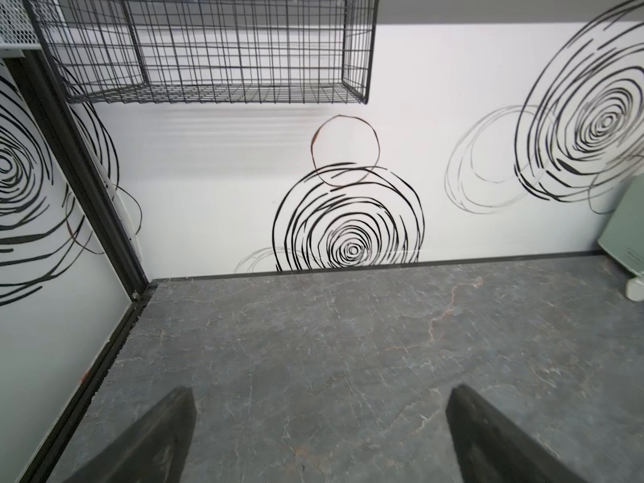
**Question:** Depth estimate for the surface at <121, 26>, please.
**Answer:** about 35.0 centimetres

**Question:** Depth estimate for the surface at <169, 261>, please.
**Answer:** about 53.6 centimetres

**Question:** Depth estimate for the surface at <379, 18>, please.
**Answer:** about 38.6 centimetres

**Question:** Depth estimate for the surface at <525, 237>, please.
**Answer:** about 59.6 centimetres

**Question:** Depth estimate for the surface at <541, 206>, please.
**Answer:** about 56.9 centimetres

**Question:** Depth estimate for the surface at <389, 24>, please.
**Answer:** about 39.0 centimetres

